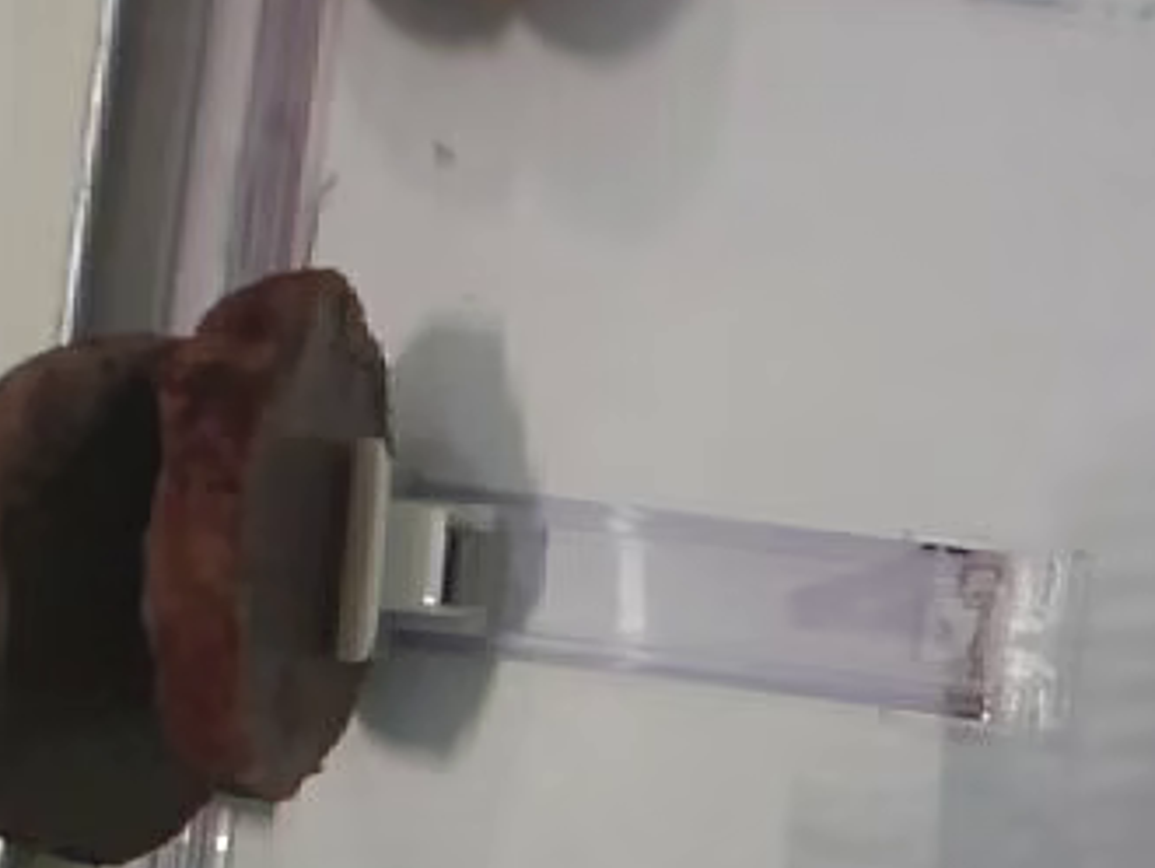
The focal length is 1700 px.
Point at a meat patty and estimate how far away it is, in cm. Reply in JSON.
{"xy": [22, 715], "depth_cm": 26.8}
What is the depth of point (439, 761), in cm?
34.5
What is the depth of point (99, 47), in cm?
32.9
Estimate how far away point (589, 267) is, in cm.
34.6
